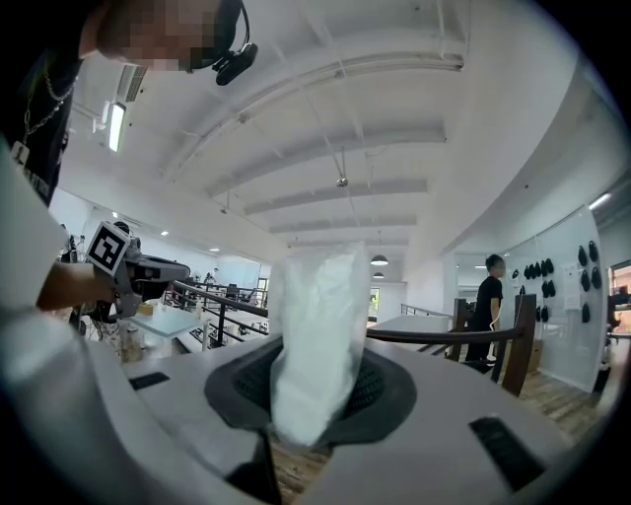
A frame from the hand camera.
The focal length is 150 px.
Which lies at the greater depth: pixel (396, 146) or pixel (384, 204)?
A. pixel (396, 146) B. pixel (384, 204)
B
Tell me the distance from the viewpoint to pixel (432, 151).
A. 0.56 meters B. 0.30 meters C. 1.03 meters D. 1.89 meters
D
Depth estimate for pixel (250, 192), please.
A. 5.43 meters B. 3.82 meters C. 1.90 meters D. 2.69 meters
B
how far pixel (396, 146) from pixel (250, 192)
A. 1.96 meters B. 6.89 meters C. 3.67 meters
C
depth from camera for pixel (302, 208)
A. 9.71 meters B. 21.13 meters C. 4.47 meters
C
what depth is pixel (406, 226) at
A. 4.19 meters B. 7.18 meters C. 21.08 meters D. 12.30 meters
A
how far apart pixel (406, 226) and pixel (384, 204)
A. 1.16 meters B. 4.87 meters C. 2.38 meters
A
